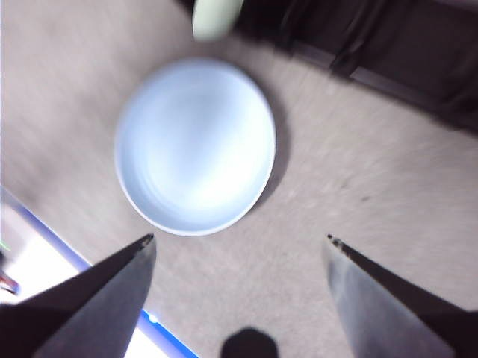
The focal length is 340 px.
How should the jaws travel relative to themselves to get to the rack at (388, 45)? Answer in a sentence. In the tool frame, the rack at (388, 45) is offset from the fingertips by 145 millimeters to the right, 74 millimeters up and 264 millimeters forward.
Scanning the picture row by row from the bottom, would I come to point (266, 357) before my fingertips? Yes.
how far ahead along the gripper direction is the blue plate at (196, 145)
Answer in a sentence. Along where the gripper points, the separation between its tips and the blue plate at (196, 145) is 286 millimeters.
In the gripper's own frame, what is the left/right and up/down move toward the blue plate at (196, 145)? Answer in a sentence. To center the blue plate at (196, 145) on the tool axis, the gripper moves 59 millimeters to the left and 38 millimeters down.
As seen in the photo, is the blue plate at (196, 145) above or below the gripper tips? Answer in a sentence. The blue plate at (196, 145) appears above the gripper tips in the photo.
